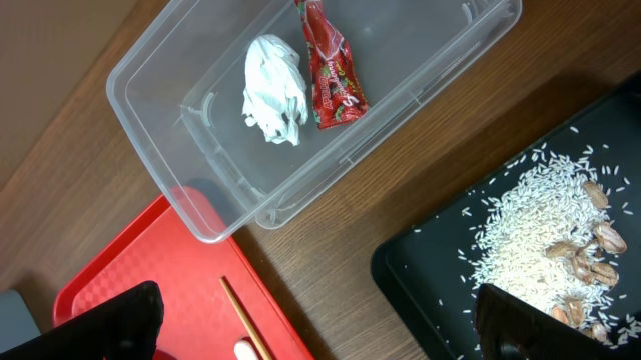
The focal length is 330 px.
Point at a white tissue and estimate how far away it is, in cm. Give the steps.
Location: (274, 90)
Edges: (273, 142), (279, 38)
Apparent size = √((279 − 273)² + (142 − 38)²) = 104 px
Actual size ≈ 10.0 cm
Distance = focal length × actual size ÷ apparent size = 330 × 10.0 ÷ 104 = 31.7 cm
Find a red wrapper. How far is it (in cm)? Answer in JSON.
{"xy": [339, 100], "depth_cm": 30.4}
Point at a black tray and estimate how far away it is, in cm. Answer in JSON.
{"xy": [417, 266], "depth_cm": 30.6}
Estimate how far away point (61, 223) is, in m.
0.447
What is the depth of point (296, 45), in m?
0.338
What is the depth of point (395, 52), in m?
0.310
